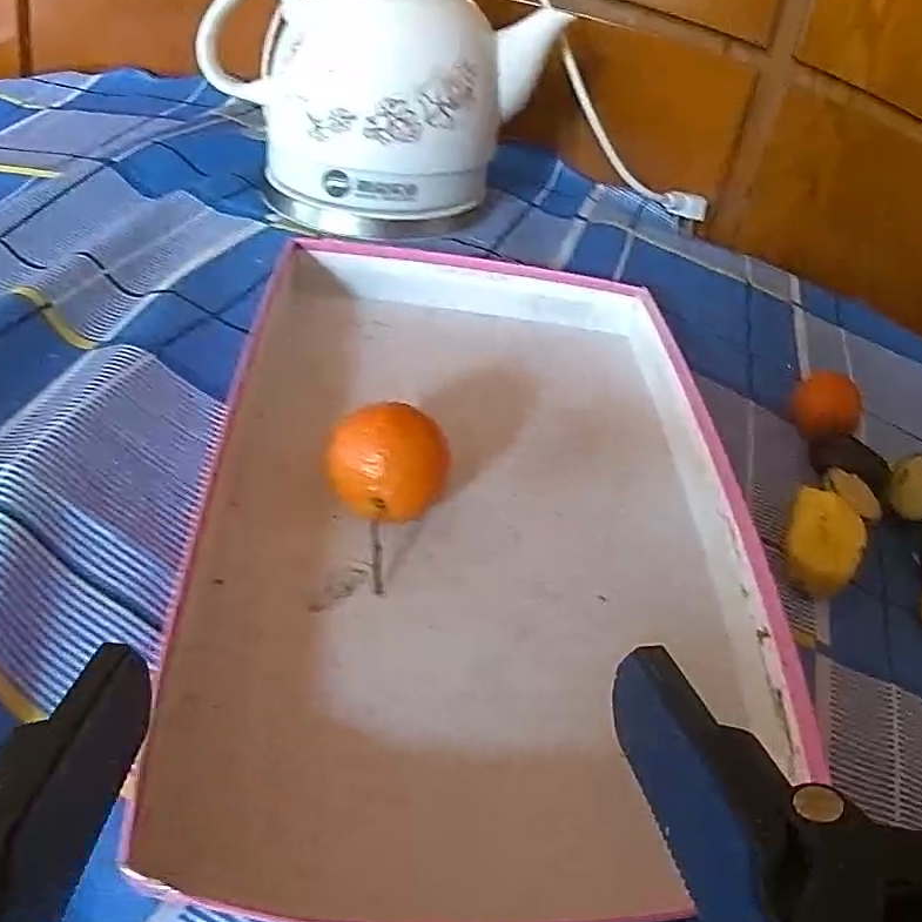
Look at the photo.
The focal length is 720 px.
Q1. Which way, up or down in the image, would the white kettle have to slide to end up at the shallow pink-rimmed tray @ [408, 758]?
A1. Down.

Q2. What depth direction, closer to the camera or farther from it, takes the orange @ [388, 456] to the white kettle?
A2. Farther.

Q3. Is the orange @ [388, 456] too wide for fingers limited to a 1 inch opening? Yes or no?
A3. Yes.

Q4. is the shallow pink-rimmed tray @ [408, 758] closer to the camera than the white kettle or farther? one word please
A4. Closer.

Q5. Ignoring horizontal offset, is the orange @ [388, 456] down or up from the white kettle in the frame?
A5. Down.

